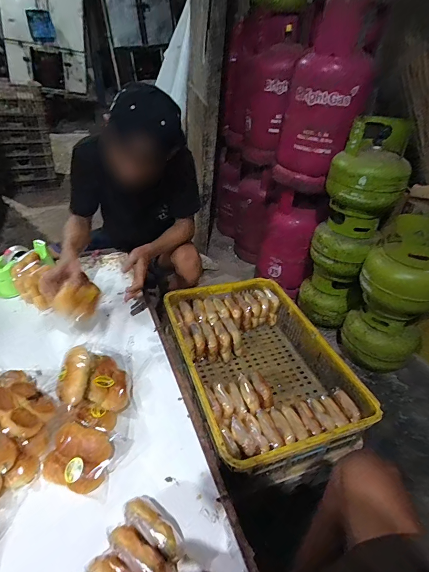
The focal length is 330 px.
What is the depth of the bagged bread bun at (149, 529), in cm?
50.7
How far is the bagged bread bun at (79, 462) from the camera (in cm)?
63.2
